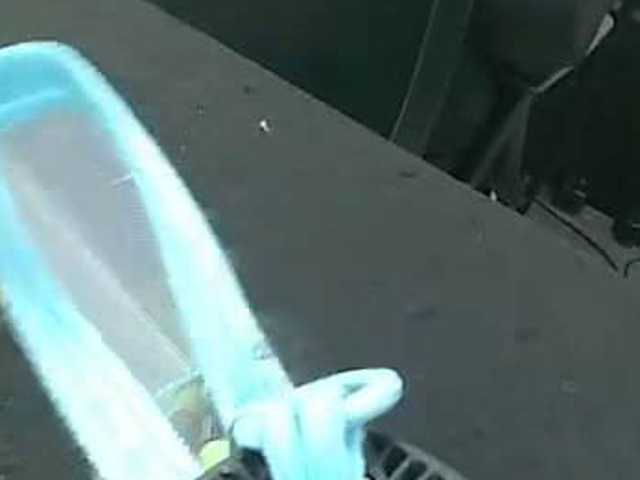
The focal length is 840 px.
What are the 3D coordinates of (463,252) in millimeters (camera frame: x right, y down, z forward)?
(78, 6, 448)

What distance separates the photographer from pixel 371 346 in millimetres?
388

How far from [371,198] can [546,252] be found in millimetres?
103

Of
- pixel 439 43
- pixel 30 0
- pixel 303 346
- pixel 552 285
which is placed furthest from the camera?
pixel 439 43

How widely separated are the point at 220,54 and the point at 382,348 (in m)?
0.231

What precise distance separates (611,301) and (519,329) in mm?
66

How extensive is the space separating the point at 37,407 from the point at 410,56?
0.522m

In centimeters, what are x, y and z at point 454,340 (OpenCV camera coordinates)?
(6.6, 4.9, 40.2)

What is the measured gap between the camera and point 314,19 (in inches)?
30.71

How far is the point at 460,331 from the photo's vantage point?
0.406 metres

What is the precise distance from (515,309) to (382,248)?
0.250 feet

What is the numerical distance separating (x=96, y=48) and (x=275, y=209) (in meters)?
0.154

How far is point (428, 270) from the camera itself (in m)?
0.432

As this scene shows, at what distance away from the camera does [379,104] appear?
2.655ft

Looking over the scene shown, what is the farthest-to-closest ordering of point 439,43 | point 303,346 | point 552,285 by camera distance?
point 439,43 → point 552,285 → point 303,346

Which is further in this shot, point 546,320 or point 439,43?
point 439,43

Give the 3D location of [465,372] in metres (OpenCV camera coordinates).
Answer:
(0.069, 0.062, 0.389)

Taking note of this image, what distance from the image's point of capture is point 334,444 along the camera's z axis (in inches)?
4.60

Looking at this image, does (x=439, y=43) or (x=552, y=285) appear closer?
(x=552, y=285)

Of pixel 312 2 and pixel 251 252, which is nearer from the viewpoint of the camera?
pixel 251 252

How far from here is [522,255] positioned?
45.6 centimetres

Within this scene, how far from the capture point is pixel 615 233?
177.0 centimetres

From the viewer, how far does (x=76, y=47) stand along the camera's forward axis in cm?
50.0
